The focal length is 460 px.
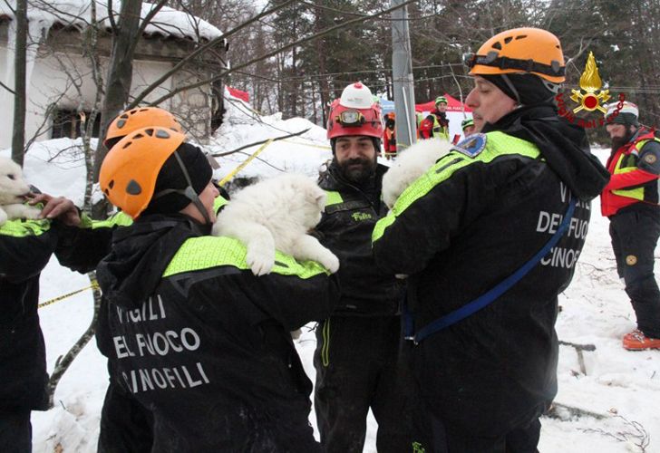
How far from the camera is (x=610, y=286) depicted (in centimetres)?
722

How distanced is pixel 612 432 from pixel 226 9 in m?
4.95

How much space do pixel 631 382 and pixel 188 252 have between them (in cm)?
448

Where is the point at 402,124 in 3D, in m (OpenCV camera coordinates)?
(1.08, -1.51, 6.78)

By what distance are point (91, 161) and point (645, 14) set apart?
36.8 m

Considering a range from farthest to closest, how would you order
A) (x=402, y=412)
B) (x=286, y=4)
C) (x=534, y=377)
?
(x=286, y=4) > (x=402, y=412) > (x=534, y=377)

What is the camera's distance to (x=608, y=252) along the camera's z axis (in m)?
9.09

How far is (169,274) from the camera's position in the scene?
150 centimetres

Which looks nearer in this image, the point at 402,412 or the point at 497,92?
the point at 497,92

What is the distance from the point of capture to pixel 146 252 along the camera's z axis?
1518mm

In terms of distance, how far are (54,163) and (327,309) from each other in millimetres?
8311

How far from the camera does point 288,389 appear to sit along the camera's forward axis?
1.67 metres

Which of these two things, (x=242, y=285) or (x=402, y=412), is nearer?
(x=242, y=285)

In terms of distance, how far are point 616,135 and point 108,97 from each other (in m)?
5.50

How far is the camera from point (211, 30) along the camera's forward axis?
7.87 m

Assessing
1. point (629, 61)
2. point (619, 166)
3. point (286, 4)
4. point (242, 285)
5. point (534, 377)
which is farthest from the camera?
point (629, 61)

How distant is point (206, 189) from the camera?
180cm

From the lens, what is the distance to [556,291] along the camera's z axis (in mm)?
1955

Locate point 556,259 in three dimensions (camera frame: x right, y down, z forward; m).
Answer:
(0.93, 0.14, 1.88)

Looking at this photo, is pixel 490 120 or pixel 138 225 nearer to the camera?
pixel 138 225

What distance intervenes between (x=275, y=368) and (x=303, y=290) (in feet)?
0.98

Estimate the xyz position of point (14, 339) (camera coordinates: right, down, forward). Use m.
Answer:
(-1.57, 0.56, 2.27)

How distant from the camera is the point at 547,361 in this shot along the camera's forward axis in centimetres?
195
